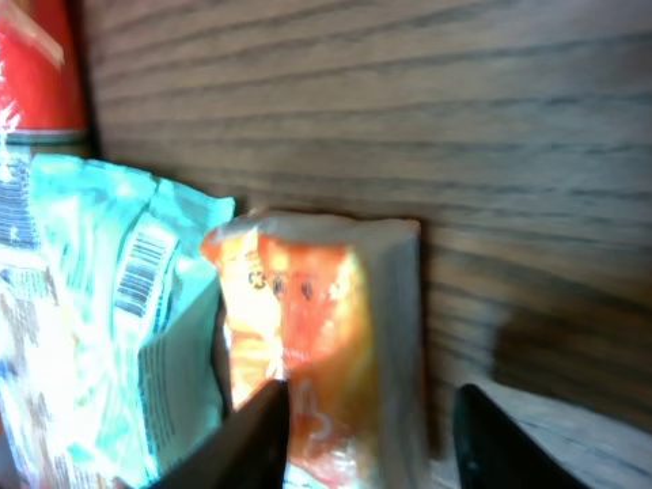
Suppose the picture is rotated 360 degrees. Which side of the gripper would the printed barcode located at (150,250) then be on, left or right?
left
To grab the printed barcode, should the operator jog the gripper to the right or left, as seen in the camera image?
left
